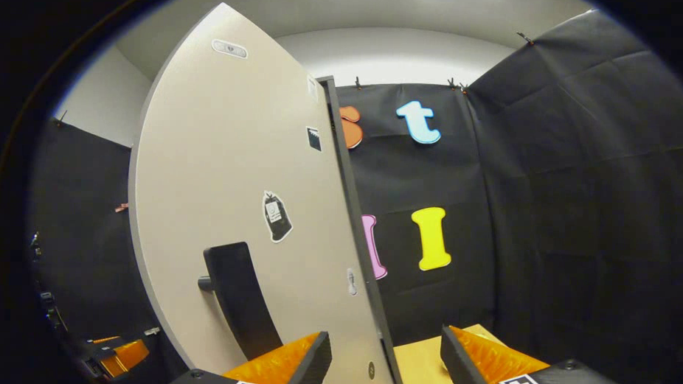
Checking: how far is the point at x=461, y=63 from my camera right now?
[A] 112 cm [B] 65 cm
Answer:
[A]
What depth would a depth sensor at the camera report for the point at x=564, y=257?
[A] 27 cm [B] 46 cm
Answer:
[B]
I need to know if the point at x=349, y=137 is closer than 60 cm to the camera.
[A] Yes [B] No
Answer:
[B]
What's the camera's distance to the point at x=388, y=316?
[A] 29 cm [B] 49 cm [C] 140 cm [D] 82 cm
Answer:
[D]
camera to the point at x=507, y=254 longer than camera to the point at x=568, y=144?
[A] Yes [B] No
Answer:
[A]
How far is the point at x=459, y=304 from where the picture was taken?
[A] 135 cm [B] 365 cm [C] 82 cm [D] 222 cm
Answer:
[C]
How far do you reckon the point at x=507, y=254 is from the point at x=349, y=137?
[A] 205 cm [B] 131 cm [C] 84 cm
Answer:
[C]
